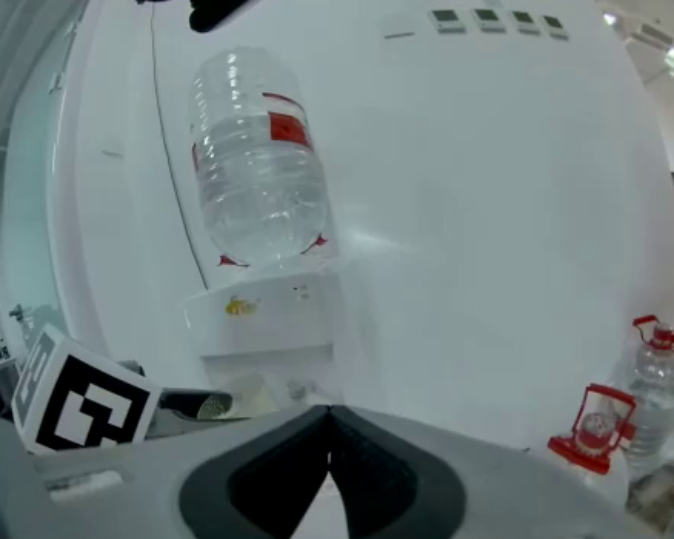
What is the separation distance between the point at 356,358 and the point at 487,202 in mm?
502

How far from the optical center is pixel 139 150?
665 millimetres

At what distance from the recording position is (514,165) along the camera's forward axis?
497 millimetres

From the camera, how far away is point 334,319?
31.0cm

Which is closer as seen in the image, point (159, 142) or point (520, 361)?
point (520, 361)

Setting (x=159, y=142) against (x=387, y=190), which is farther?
(x=159, y=142)

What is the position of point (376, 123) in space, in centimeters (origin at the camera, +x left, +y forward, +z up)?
(-10.1, 54.8, 37.4)

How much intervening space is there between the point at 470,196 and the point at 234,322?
0.59 metres

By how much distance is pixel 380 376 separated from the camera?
1.990ft

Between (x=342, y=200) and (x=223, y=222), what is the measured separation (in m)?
0.30

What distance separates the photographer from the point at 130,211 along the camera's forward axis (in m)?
0.69

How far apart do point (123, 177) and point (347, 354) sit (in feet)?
3.35

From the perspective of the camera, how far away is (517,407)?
542 mm

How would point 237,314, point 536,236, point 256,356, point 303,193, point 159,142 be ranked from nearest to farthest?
1. point 237,314
2. point 256,356
3. point 303,193
4. point 536,236
5. point 159,142

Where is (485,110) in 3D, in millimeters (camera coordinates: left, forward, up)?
(-388, 494, 424)

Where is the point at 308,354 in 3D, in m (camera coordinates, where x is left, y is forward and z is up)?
(0.045, 0.353, -0.136)

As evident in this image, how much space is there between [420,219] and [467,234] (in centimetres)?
12.3

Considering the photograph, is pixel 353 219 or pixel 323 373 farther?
pixel 353 219

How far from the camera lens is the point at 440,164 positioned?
53.2 cm

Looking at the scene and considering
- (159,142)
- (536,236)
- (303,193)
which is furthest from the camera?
(159,142)

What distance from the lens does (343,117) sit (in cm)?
55.8

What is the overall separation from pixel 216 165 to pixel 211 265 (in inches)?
14.57

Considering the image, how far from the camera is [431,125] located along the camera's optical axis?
52.5cm
